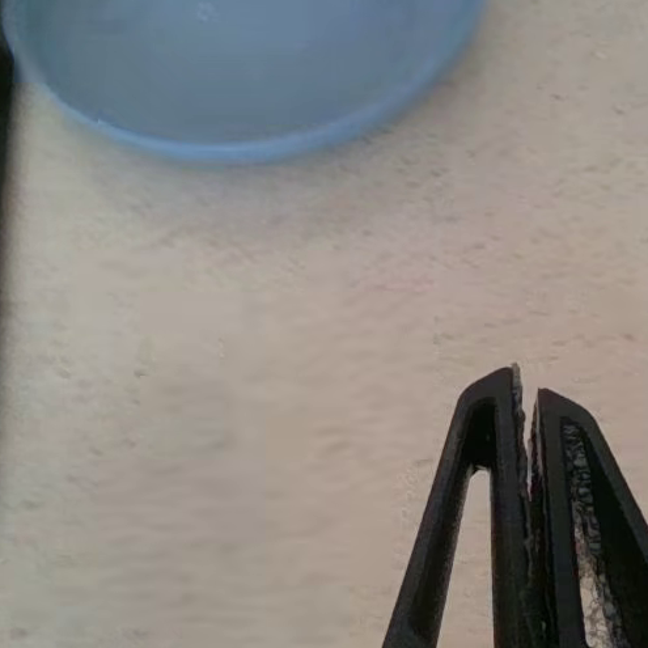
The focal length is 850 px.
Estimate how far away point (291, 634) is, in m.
0.274
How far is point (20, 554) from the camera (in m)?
0.288
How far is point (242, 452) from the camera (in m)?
0.301
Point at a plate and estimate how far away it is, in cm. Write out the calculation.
Pixel: (244, 49)
Opposite edges: (16, 60), (457, 60)
Apparent size = 457 - 16 = 441 px
Physical size ≈ 18.0 cm
Distance = focal length * physical size / apparent size = 850 * 18.0 / 441 = 34.7 cm
